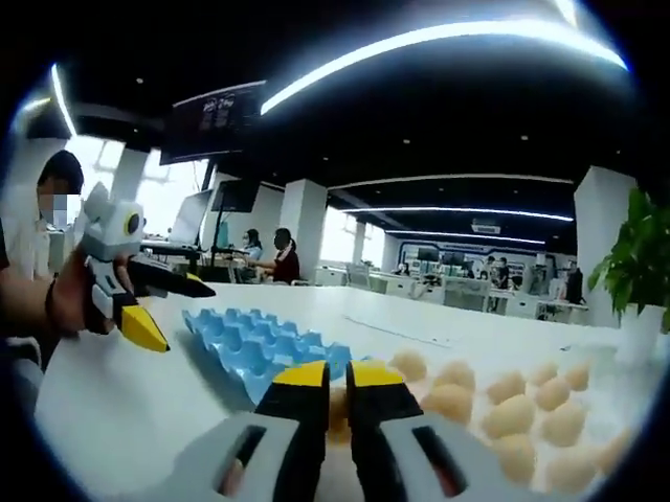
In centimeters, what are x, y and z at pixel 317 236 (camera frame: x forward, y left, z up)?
(486.0, 45.6, 49.5)

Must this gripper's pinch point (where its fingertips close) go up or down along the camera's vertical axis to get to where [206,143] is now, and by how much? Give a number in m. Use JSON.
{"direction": "up", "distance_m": 0.557}

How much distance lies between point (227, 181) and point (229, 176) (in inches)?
115.39

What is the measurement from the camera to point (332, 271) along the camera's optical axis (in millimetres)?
3580

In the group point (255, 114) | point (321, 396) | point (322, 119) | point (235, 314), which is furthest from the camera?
point (322, 119)

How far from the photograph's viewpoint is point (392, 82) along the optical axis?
1676 mm

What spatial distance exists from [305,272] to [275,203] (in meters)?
1.993

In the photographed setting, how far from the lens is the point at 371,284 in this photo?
314.5cm

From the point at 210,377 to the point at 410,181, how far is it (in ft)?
14.434

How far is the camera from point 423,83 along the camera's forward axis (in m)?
1.580

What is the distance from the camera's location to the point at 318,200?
15.656ft

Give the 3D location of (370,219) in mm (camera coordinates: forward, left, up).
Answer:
(5853, -856, 1084)

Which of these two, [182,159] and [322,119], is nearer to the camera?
[182,159]

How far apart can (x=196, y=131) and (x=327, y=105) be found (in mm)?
2023

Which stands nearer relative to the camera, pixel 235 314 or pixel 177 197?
pixel 235 314

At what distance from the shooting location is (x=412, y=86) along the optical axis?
5.459ft

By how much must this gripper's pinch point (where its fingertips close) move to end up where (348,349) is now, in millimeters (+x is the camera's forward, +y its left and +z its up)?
(129, -1, -57)

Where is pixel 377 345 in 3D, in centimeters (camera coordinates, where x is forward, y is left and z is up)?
(36.4, -6.9, -15.2)

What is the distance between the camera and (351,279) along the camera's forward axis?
131.93 inches

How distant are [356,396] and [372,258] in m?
5.958

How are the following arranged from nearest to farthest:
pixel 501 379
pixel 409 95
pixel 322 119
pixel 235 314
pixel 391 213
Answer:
pixel 501 379
pixel 235 314
pixel 409 95
pixel 322 119
pixel 391 213

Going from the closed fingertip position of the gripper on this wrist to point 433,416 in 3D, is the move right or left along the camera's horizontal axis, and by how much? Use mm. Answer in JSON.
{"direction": "right", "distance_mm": 22}

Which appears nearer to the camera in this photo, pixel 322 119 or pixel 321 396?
pixel 321 396

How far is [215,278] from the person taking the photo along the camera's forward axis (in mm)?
2033

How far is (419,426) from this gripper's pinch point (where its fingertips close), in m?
0.076

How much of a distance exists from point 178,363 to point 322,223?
486.5cm

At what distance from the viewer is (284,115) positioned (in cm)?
242.8
